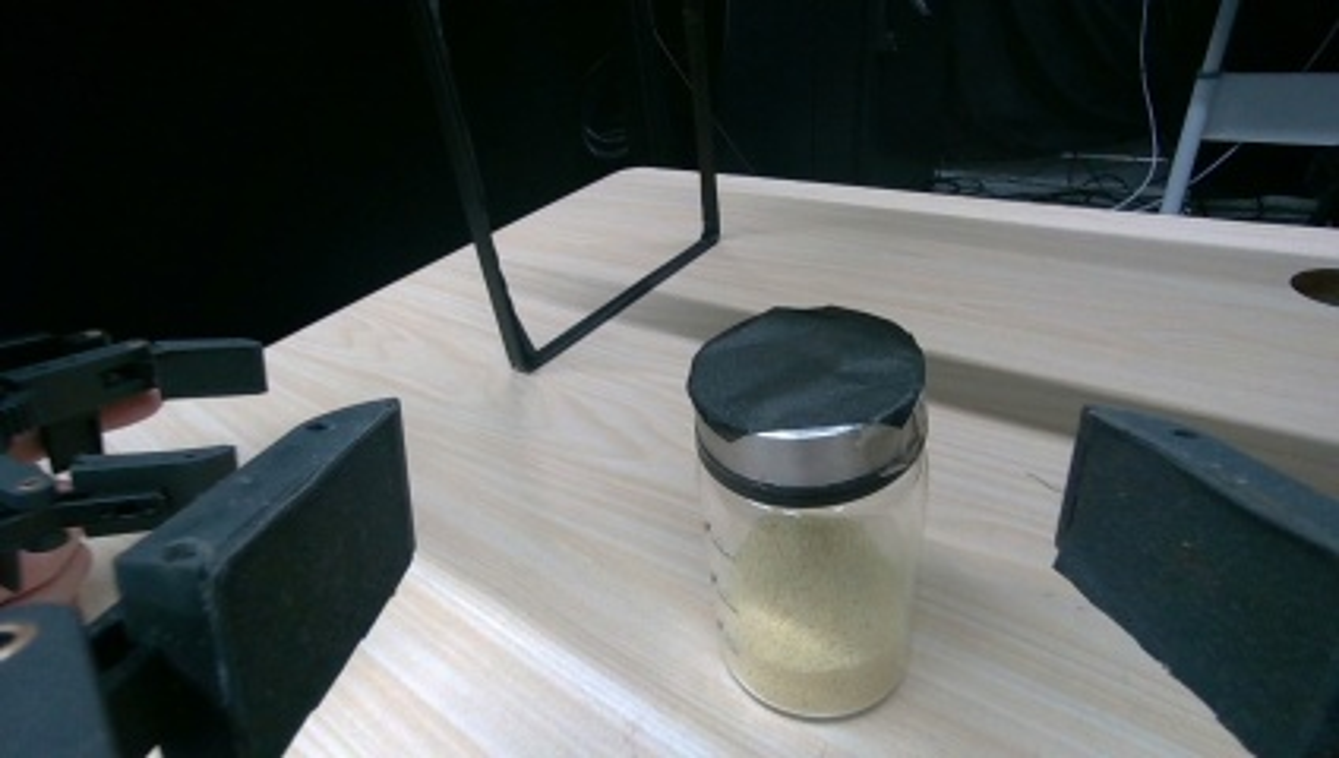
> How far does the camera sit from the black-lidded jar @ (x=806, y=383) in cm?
Close to 15.3 cm.
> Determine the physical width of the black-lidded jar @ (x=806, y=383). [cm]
5.2 cm or so.
